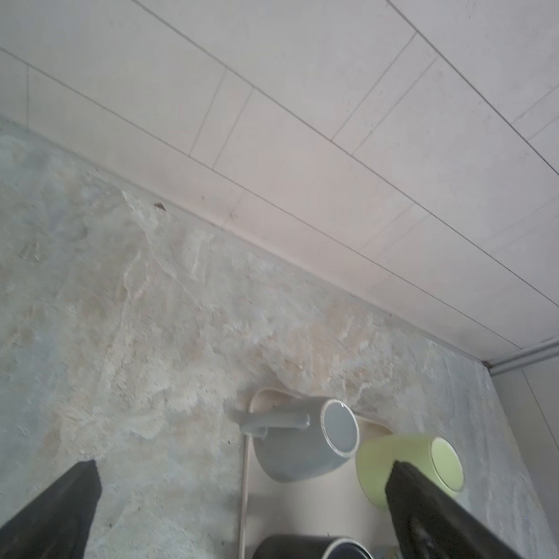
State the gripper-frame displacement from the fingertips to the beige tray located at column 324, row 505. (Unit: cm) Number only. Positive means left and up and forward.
[-10, -30, 17]
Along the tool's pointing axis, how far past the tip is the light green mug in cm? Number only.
19
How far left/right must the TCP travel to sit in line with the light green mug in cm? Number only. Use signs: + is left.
-22
